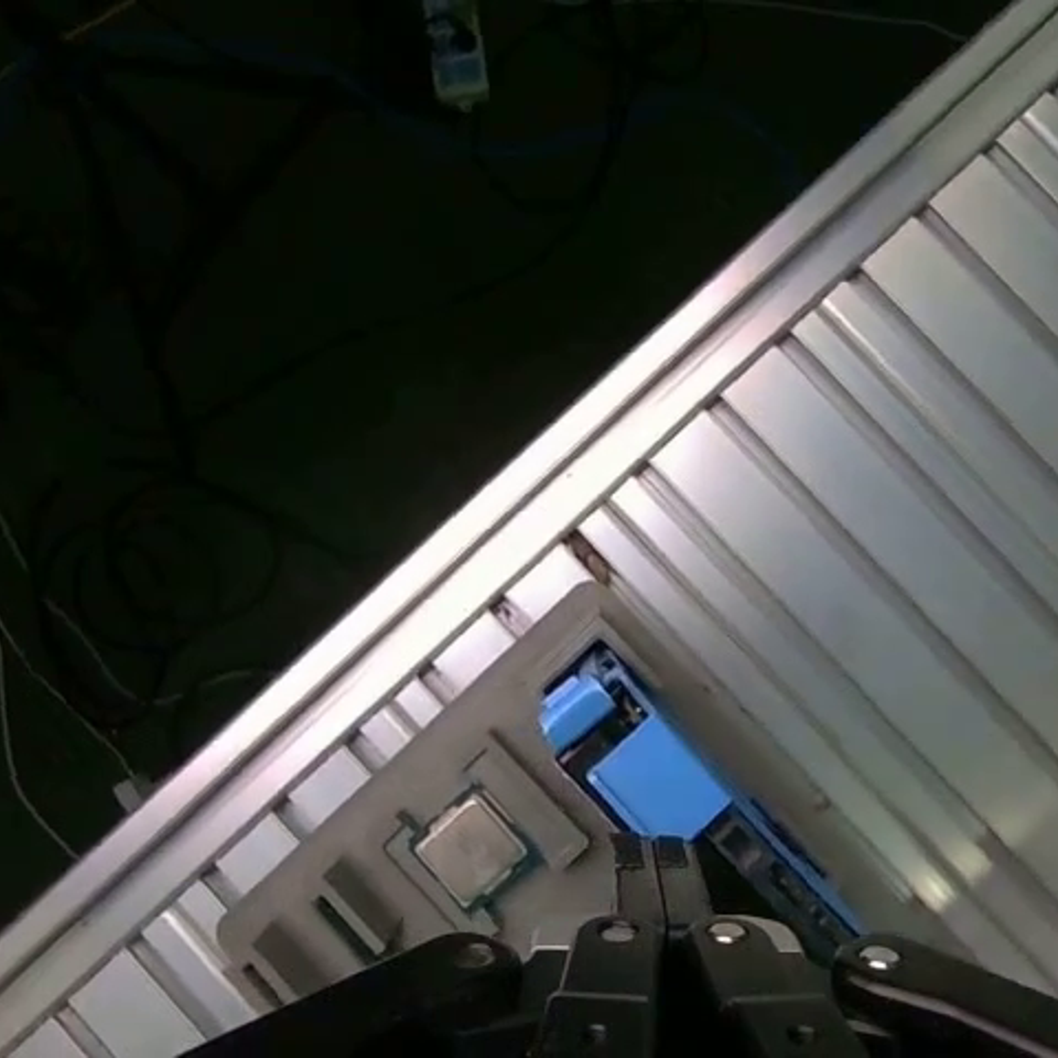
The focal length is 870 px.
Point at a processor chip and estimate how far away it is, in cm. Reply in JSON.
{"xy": [470, 847], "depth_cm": 32.7}
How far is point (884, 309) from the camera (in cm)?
35.8
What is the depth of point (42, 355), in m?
1.190
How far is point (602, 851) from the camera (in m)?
0.335
